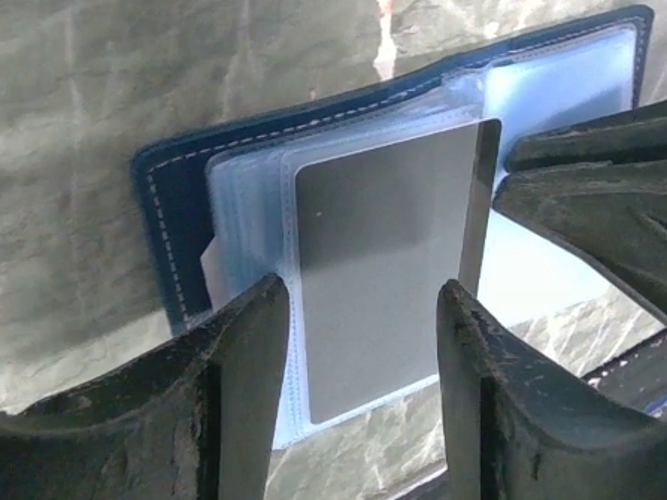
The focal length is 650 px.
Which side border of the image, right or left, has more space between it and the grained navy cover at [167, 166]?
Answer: Right
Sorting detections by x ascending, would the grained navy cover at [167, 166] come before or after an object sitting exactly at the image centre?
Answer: Before
